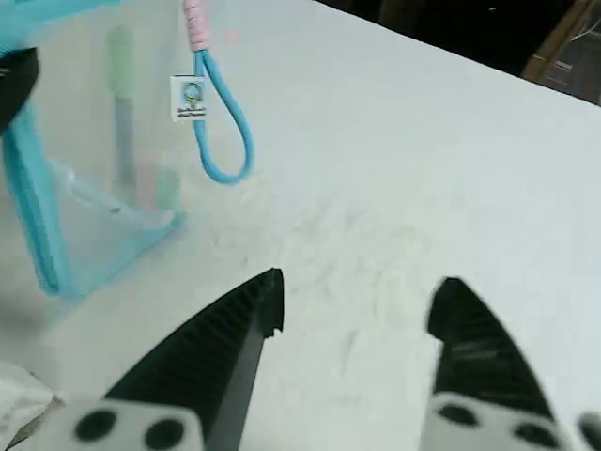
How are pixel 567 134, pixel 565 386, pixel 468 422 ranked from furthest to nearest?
pixel 567 134
pixel 565 386
pixel 468 422

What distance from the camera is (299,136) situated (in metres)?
0.46

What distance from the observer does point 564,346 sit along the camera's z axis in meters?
0.35

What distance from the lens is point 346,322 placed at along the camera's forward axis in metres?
0.36

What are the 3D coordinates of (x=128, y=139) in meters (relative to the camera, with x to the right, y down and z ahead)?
(-0.181, -0.086, 0.458)

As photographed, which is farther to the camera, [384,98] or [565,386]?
[384,98]

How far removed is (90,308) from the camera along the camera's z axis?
0.36m

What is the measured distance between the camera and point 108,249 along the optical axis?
15.21 inches

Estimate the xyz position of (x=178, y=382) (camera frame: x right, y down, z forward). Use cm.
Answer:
(-2.4, 3.4, 8.7)

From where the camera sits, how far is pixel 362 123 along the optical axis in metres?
0.47

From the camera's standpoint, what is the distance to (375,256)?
1.273 ft

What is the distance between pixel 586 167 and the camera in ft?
1.41

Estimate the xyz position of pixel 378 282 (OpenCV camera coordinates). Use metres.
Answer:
(0.073, 0.056, 0.376)

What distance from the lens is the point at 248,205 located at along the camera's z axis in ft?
1.37

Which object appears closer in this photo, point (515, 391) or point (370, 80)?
point (515, 391)

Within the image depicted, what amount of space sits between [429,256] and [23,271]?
36.3 centimetres

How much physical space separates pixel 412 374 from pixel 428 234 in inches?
5.10

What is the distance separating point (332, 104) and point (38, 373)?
37.7 centimetres

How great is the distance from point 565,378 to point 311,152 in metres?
0.30

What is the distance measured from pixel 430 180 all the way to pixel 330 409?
237 millimetres

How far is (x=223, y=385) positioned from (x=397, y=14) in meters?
1.37

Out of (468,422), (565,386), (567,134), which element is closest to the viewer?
(468,422)

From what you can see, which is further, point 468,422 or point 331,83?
point 331,83
